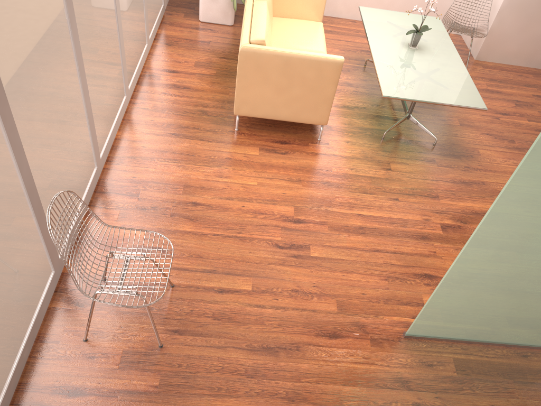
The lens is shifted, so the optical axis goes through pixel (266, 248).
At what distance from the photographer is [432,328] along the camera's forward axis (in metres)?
2.98

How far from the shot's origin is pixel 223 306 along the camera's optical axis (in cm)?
304

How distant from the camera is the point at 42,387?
8.36ft

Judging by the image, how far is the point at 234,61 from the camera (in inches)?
204

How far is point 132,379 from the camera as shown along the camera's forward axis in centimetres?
264

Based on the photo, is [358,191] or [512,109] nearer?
[358,191]

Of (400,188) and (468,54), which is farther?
(468,54)

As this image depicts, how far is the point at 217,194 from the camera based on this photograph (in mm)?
3729

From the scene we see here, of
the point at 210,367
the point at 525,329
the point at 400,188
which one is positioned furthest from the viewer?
the point at 400,188

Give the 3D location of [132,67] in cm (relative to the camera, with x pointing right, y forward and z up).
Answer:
(-127, 441, 171)

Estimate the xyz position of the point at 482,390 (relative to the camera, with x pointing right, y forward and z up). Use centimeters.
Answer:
(132, 287, -88)

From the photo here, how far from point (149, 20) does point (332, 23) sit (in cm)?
248

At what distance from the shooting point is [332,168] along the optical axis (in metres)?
4.13

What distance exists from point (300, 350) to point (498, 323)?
4.12 ft

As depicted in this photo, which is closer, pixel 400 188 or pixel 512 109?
pixel 400 188

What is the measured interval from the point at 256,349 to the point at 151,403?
2.24 feet

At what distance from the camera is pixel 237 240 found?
11.3ft

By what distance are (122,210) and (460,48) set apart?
200 inches

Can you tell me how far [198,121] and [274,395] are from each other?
2.70 metres

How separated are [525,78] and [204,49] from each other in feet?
13.0

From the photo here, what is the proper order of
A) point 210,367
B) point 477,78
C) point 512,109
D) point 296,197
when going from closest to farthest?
1. point 210,367
2. point 296,197
3. point 512,109
4. point 477,78

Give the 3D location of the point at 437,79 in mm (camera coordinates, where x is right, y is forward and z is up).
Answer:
(1570, 4288, 1556)

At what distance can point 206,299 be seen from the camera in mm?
3060
